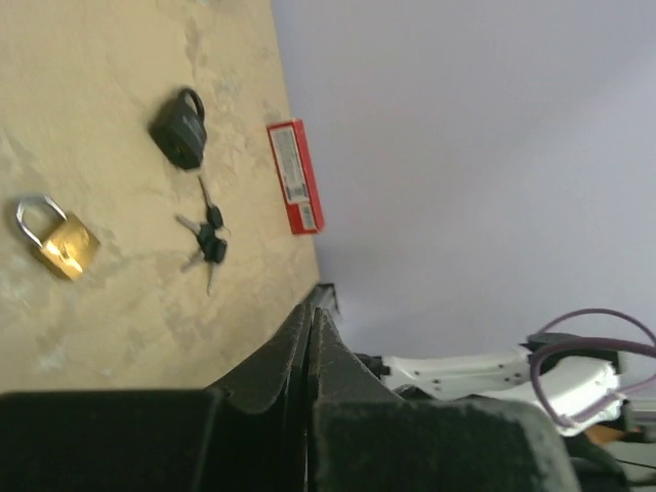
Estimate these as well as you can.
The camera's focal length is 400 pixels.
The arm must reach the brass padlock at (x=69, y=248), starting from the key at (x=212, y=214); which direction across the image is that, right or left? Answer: left
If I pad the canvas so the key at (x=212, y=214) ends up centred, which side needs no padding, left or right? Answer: right
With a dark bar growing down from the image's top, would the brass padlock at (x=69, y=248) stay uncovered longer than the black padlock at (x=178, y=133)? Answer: yes
